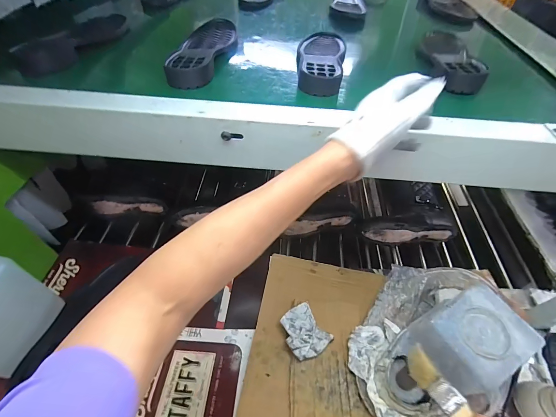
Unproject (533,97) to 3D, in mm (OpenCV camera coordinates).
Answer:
(404, -175, 434)

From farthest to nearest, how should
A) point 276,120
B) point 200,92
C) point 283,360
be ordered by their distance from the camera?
point 283,360
point 200,92
point 276,120

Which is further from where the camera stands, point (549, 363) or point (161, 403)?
point (549, 363)

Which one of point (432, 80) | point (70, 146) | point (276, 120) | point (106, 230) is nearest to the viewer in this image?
point (432, 80)

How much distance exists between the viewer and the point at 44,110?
50.6cm

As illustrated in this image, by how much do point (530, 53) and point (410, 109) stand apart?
18.92 inches

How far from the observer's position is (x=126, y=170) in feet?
2.456

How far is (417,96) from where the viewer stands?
0.885 ft

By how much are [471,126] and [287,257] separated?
0.384 meters

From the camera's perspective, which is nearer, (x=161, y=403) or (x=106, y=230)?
(x=161, y=403)

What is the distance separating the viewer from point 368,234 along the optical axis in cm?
65.5

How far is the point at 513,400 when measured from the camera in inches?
17.45

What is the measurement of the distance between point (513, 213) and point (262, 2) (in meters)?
0.863

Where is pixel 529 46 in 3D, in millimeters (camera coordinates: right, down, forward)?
(493, -318, 538)

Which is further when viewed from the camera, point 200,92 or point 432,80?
point 200,92

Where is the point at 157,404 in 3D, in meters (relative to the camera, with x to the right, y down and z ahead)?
(-0.187, 0.304, 0.426)

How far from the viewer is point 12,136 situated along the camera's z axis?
47.4 cm

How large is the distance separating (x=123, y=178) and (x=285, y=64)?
20.97 inches

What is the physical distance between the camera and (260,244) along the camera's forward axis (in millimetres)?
271

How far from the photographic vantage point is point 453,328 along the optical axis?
1.211 feet

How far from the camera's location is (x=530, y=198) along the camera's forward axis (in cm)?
75.8

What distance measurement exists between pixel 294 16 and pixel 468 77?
0.423m

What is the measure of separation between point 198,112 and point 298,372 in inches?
16.40
